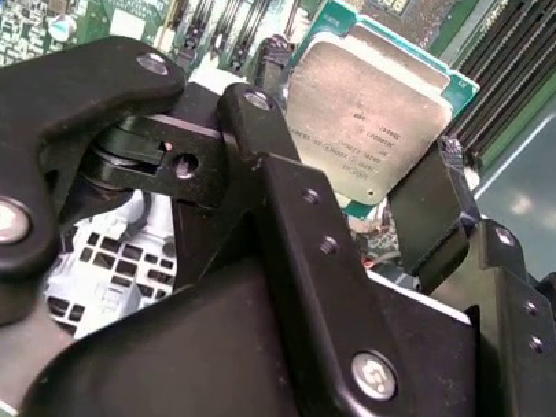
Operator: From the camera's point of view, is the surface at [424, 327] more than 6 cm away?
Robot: Yes
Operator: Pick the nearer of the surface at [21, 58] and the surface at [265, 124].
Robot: The surface at [265, 124]
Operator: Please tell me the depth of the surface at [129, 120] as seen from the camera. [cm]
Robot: Approximately 10.4 cm
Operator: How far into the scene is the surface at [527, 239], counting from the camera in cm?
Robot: Approximately 23.0 cm
